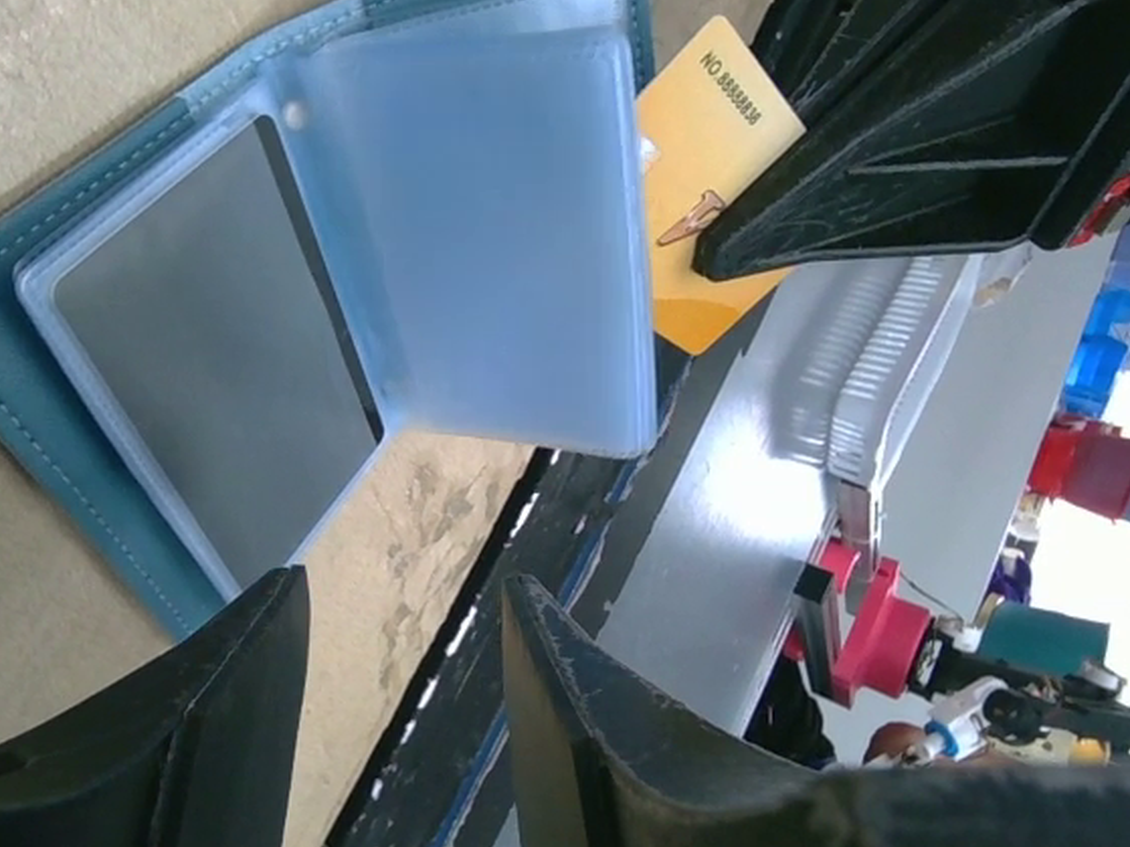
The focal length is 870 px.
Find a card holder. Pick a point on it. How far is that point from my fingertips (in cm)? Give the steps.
Where the fingertips would meet: pixel (401, 587), depth ≈ 14.8 cm
Card holder: pixel (360, 273), depth ≈ 18.2 cm
Ahead = object depth − fingertip depth = 18.2 − 14.8 = 3.4 cm
Right of the fingertips ≈ -1.0 cm
Down from the fingertips ≈ -6.0 cm
Distance = √(ahead² + right² + down²) = √(3.4² + (-1.0)² + (-6.0)²) = 7.0 cm
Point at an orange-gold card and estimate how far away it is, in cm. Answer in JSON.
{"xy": [716, 122], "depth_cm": 17.1}
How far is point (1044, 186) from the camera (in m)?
0.194
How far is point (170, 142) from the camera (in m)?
0.145
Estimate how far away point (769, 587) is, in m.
0.663
